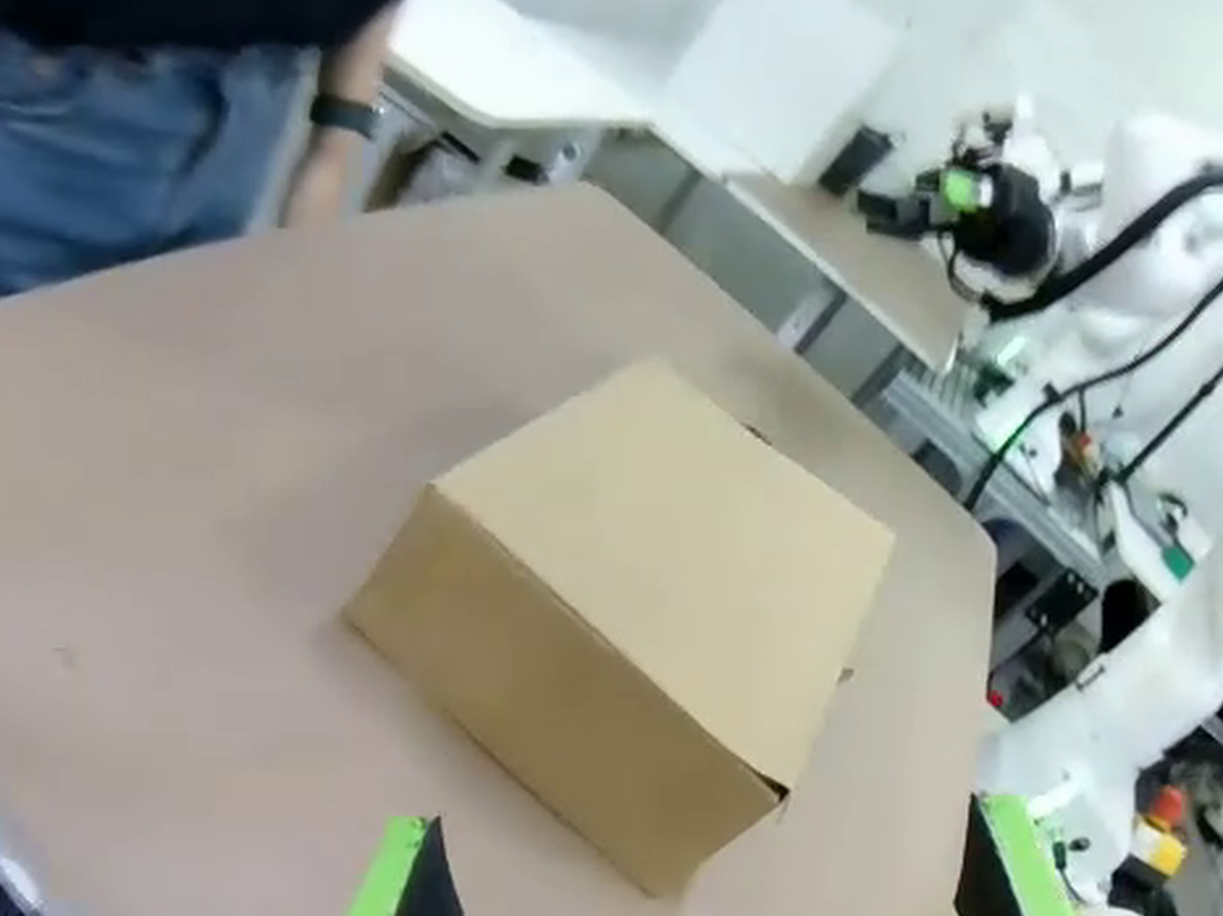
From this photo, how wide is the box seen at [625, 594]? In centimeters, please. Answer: 17.9
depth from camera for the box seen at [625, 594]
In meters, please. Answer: 0.377
